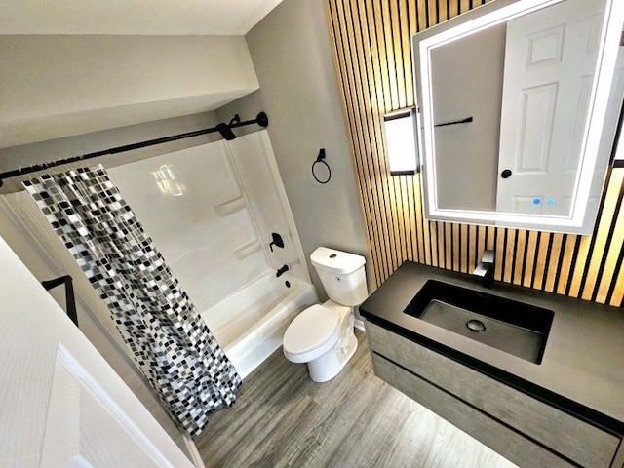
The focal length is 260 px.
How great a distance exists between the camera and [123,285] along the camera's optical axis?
1.51 m

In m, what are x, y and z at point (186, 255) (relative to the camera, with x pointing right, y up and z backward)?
(-1.16, -0.20, -2.43)

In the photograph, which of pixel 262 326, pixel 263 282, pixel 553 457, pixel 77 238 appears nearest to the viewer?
pixel 553 457

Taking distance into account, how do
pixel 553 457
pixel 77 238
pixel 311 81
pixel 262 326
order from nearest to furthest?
pixel 553 457, pixel 77 238, pixel 311 81, pixel 262 326

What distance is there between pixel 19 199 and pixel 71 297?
724 millimetres

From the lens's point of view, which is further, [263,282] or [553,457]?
[263,282]

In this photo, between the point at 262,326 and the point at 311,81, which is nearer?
the point at 311,81

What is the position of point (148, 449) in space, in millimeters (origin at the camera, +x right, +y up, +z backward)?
(-360, -475, -579)

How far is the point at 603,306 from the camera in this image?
42.3 inches

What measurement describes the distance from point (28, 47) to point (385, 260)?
213cm

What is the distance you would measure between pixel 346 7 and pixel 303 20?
295 millimetres

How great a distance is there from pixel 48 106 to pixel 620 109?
227 centimetres

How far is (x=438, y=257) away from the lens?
4.99ft

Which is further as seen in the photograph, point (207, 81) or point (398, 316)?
point (207, 81)

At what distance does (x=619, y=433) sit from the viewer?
2.55 feet

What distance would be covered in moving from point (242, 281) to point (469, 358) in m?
2.22

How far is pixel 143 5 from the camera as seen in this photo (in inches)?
47.3

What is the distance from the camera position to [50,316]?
485mm

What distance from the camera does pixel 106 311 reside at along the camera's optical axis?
1630 millimetres

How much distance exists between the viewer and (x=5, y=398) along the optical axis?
0.28 m

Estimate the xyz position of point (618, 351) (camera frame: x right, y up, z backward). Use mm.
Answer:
(1088, -417, -933)

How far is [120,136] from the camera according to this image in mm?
2062

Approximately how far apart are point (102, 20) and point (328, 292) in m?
2.05
